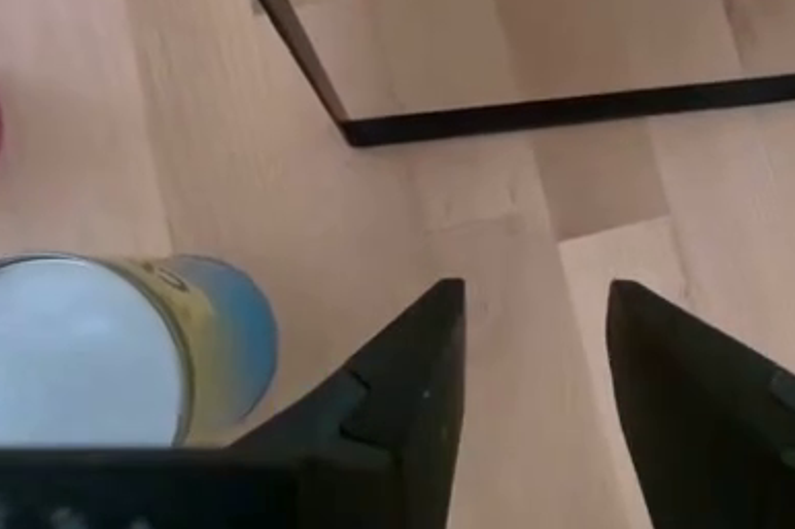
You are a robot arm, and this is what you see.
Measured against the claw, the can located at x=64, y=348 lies left.
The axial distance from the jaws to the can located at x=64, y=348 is 3.2 centimeters.
